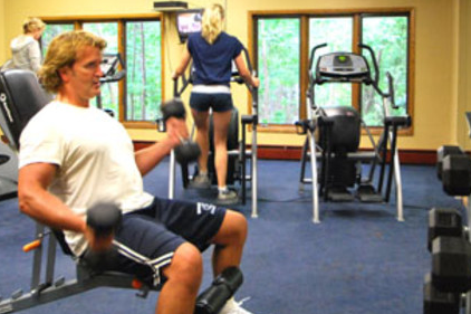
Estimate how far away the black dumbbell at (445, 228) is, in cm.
139.9
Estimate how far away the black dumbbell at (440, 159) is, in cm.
141.5
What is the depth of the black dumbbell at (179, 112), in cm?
223.7
